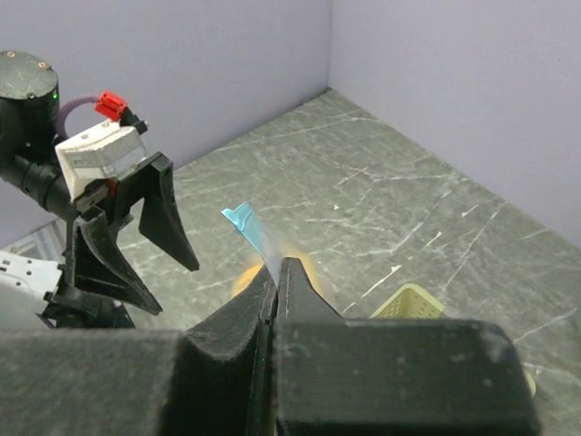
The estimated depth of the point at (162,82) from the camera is 79.2 cm.
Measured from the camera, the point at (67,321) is 56.5 cm away.
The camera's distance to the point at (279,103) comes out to 102.4 cm.
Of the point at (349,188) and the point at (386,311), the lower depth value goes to the point at (386,311).
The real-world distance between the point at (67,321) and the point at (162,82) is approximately 48.0 cm.
